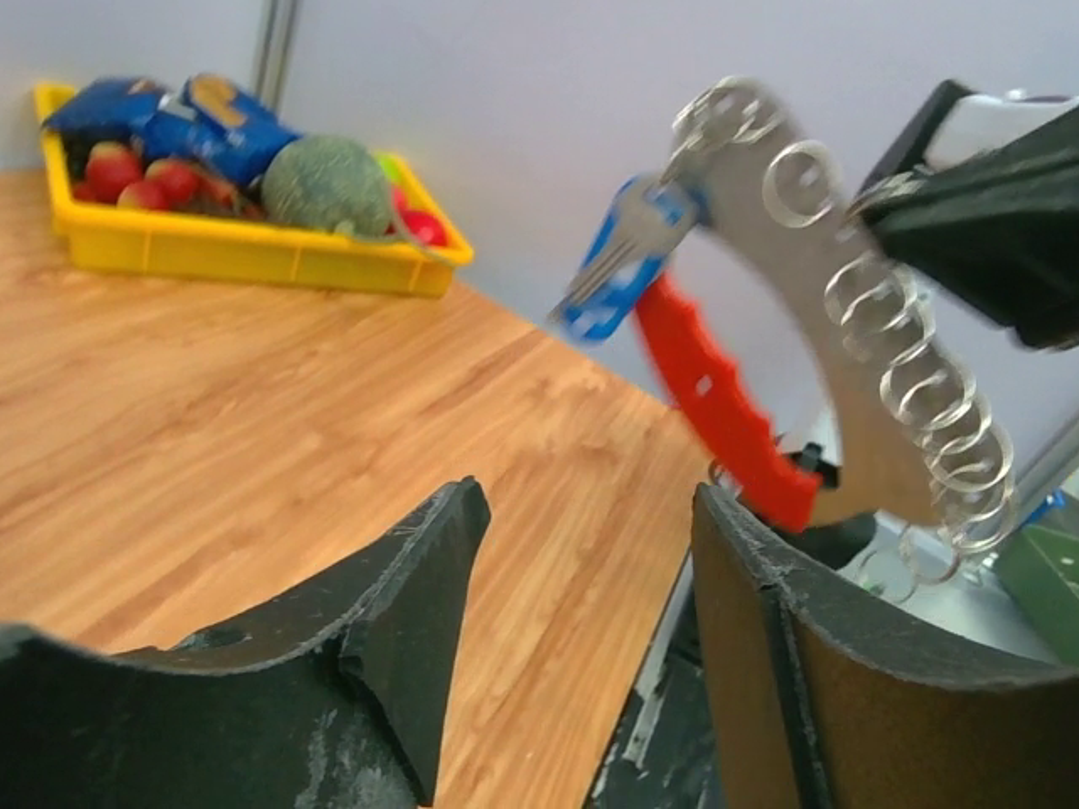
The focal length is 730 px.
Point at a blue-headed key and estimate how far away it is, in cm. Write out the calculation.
Position in the image: (649, 219)
Endpoints: (566, 329), (675, 183)
Span in pixels = sqrt((675 - 566)**2 + (329 - 183)**2) = 182 px
Physical span ~ 5.6 cm
Distance from the camera = focal length * physical span / span in pixels = 730 * 5.6 / 182 = 22.5 cm
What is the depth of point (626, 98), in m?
0.79
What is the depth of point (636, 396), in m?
0.82
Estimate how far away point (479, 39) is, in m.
0.82
